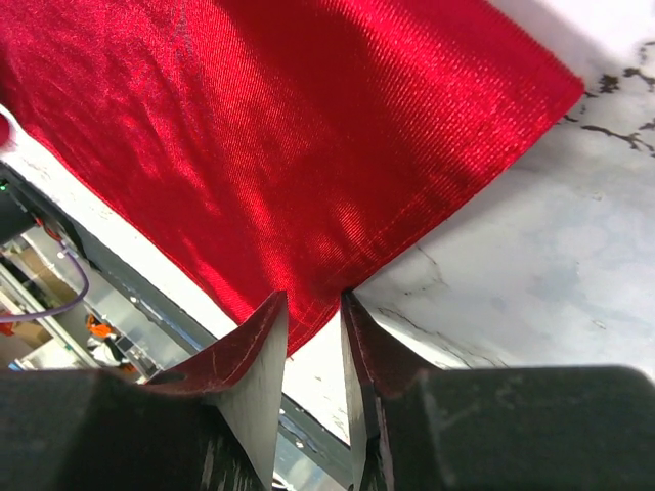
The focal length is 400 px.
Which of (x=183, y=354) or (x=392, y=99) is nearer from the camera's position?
(x=392, y=99)

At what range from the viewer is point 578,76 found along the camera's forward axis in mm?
60

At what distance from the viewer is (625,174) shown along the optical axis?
0.065 meters

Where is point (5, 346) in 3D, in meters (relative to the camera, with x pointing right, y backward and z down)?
(-1.754, -2.144, 0.533)

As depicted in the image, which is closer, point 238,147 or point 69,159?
point 238,147

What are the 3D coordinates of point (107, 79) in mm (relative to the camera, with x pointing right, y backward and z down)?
(-88, -156, -66)

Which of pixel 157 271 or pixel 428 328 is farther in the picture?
pixel 157 271

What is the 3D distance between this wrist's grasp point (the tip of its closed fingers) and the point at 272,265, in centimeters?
2.6

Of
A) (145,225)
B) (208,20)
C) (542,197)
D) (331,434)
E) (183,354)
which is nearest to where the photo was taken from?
(542,197)

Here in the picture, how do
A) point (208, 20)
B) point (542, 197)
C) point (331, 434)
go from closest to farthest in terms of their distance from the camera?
1. point (542, 197)
2. point (208, 20)
3. point (331, 434)

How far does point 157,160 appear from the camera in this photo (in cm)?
17.5

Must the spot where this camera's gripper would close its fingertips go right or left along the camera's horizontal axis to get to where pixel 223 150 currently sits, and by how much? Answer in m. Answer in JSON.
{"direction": "left", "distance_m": 0.029}

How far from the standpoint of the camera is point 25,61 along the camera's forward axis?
0.199 metres

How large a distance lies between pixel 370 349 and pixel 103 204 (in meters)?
0.264

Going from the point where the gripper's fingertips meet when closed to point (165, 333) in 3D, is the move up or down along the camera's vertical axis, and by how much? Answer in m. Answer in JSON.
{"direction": "down", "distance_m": 0.086}

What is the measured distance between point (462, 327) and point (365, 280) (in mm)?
33

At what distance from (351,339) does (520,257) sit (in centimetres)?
4.4

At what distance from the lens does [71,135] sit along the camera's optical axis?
226 millimetres

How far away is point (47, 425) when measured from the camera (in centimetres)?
3.1

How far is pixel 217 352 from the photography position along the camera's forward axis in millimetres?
89

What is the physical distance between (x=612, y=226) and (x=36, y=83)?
26.1cm

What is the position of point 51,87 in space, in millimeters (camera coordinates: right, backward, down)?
(-141, -200, -81)

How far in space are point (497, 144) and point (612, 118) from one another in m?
0.017

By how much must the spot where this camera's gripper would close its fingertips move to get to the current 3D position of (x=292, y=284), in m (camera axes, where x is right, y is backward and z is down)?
(-0.009, -0.014, -0.005)

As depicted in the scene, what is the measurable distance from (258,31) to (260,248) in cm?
8.8

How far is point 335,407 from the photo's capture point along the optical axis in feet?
0.825

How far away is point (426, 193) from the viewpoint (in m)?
0.088
